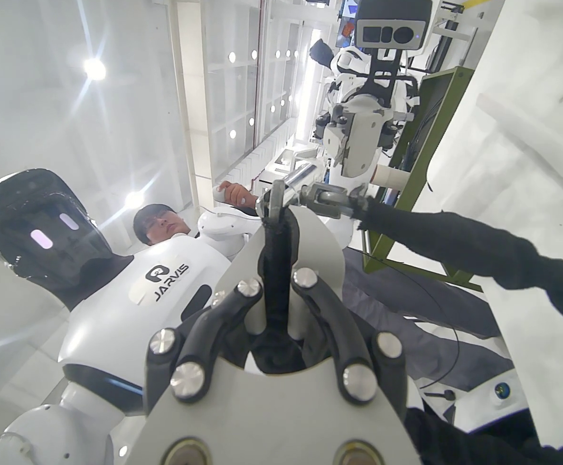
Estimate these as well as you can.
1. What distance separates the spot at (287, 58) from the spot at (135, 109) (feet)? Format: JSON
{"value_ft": 14.5}
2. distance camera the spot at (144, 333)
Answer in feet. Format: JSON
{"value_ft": 1.0}
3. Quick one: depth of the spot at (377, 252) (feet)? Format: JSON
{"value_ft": 2.8}
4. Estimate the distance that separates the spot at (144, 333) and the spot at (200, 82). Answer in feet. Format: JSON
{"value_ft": 14.7}
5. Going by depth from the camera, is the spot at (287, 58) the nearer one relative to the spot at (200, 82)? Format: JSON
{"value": false}
